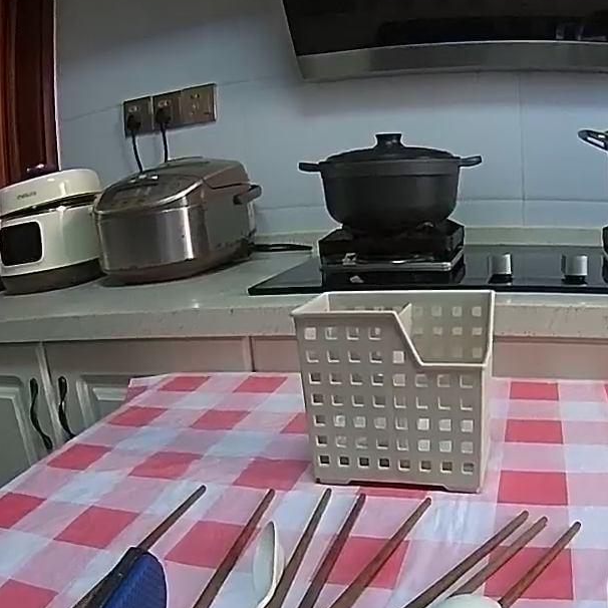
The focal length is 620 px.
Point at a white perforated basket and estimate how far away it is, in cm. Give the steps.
Pixel: (392, 369)
Endpoints: (303, 385), (488, 391)
Apparent size = √((488 - 303)² + (391 - 385)²) = 185 px
Physical size ≈ 14.4 cm
Depth = focal length · physical size / apparent size = 620 · 14.4 / 185 = 48.3 cm
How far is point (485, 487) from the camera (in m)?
0.494
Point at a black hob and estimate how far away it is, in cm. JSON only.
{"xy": [493, 265], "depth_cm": 80.8}
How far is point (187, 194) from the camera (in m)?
0.995
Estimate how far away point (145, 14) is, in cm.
122.0
